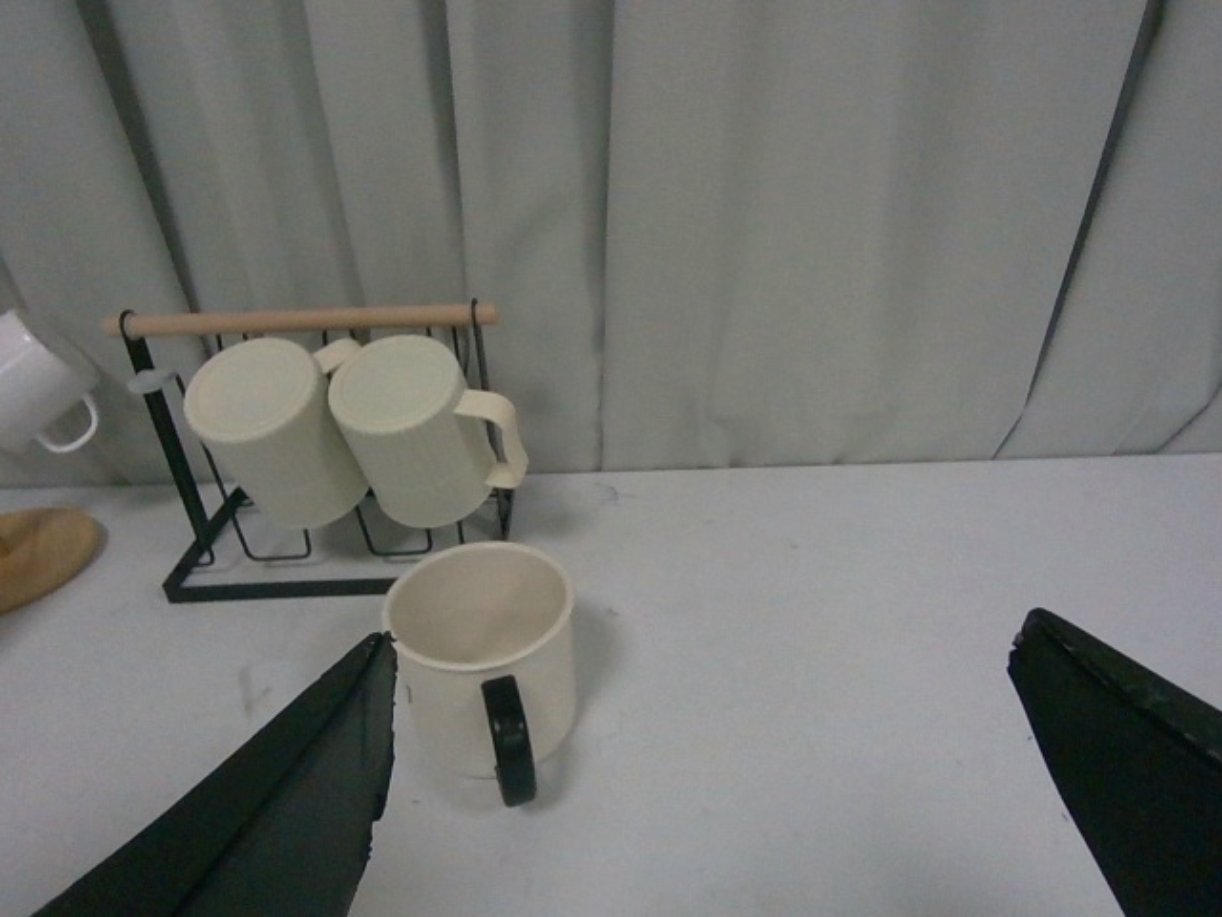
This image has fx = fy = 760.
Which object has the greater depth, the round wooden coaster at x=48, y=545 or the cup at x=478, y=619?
the round wooden coaster
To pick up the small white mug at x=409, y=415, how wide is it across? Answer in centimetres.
about 8.6 cm
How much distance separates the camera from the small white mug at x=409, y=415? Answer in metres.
about 0.409 m
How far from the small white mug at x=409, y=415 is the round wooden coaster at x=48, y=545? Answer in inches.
about 13.5 in
